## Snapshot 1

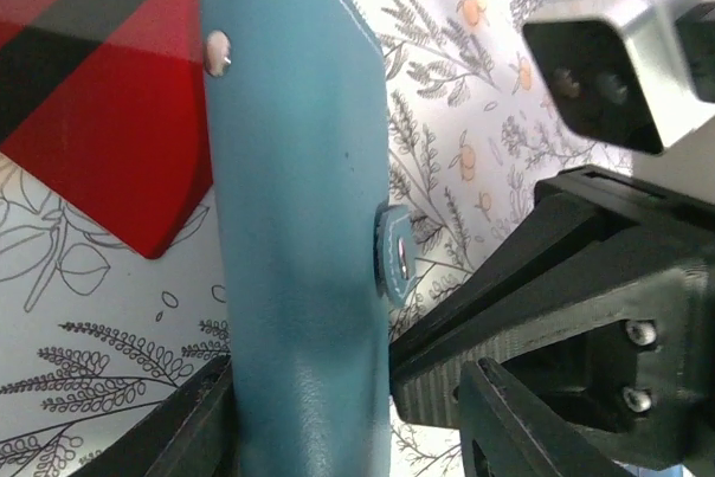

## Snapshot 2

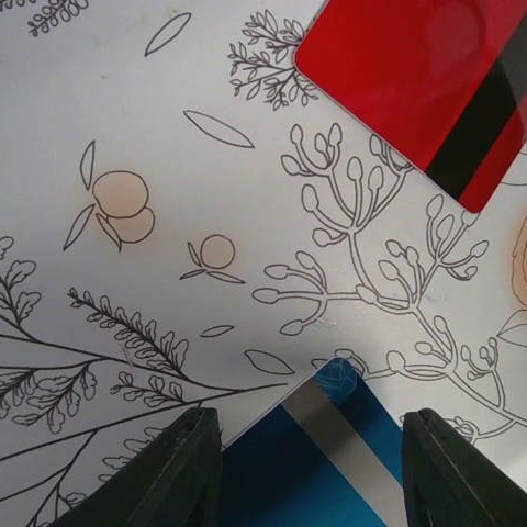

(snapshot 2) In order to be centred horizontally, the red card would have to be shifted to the left.
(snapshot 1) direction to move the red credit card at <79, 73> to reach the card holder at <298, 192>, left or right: right
